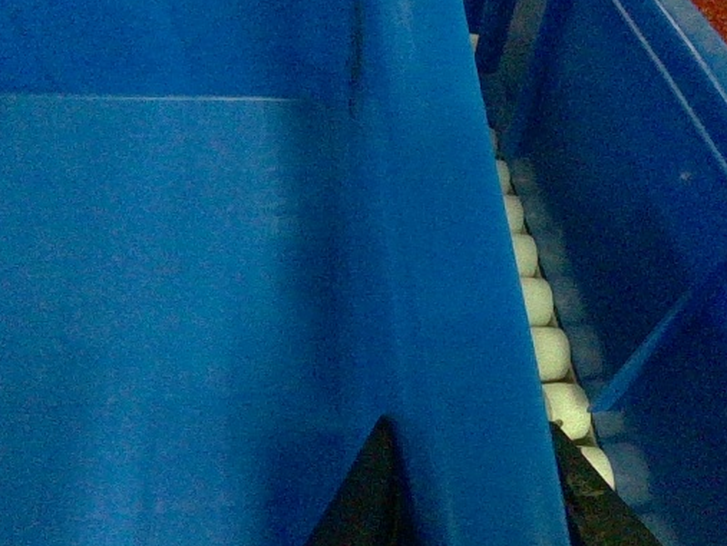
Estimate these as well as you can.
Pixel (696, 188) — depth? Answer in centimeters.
~17.2 cm

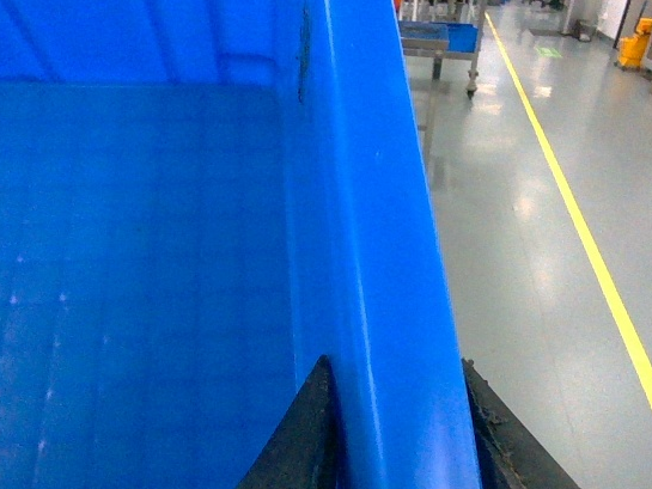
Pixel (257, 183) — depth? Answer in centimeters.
~25.4 cm

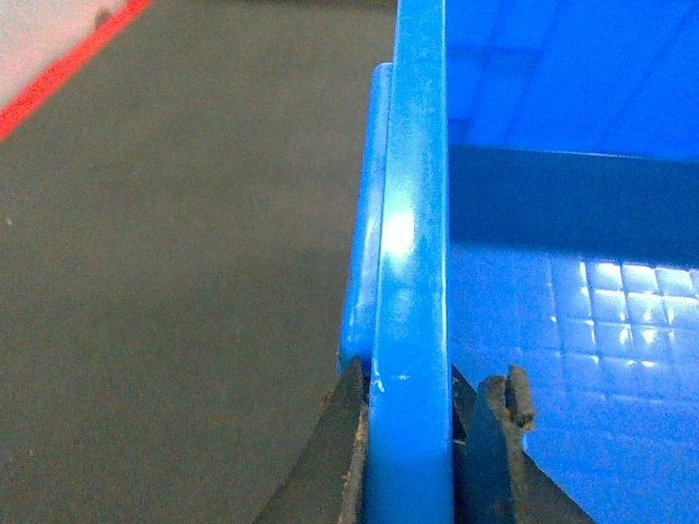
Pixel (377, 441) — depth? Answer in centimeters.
~7.2 cm

